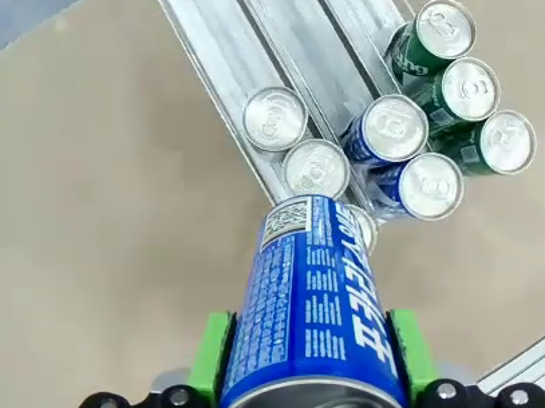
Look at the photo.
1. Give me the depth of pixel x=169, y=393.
It's roughly 0.106 m from the lens.
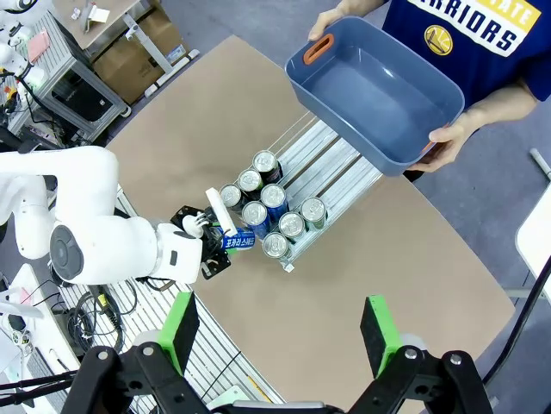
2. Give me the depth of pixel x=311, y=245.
It's roughly 0.745 m from the lens.
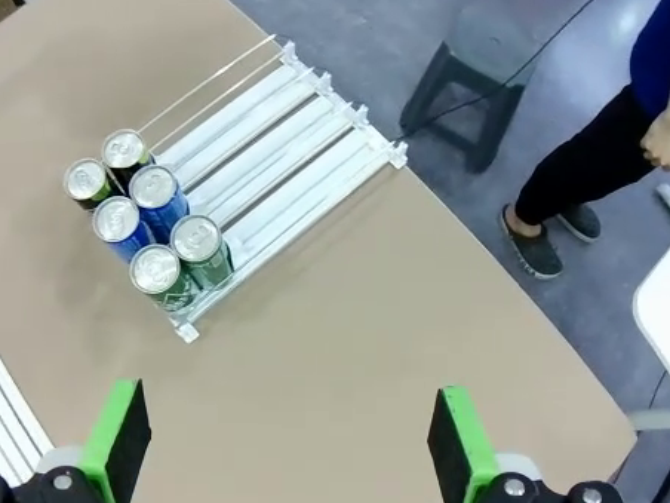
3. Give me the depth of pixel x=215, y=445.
It's roughly 0.602 m from the lens.
